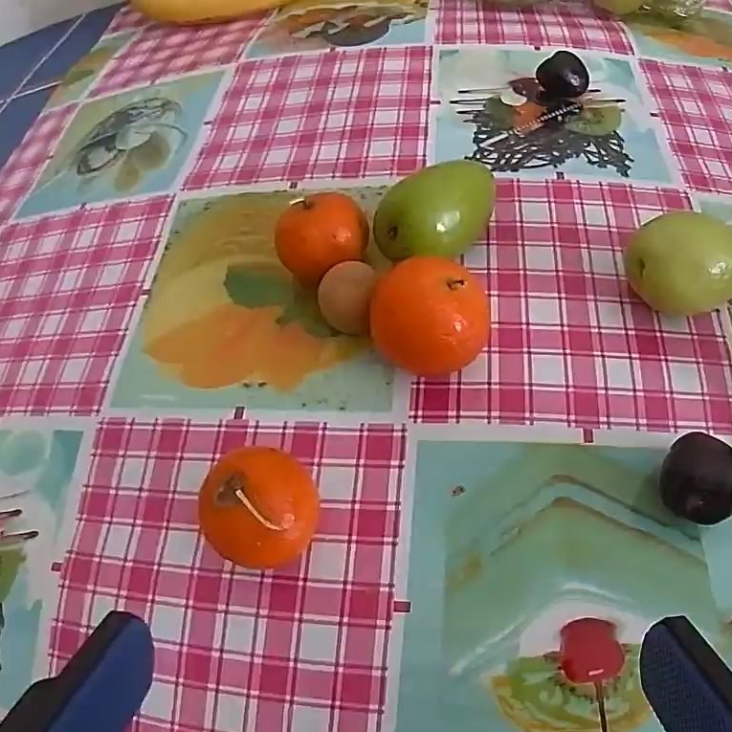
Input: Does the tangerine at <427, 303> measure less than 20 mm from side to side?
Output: no
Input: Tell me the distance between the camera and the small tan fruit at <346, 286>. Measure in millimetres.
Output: Relative to the camera, the small tan fruit at <346, 286> sits at a depth of 203 mm.
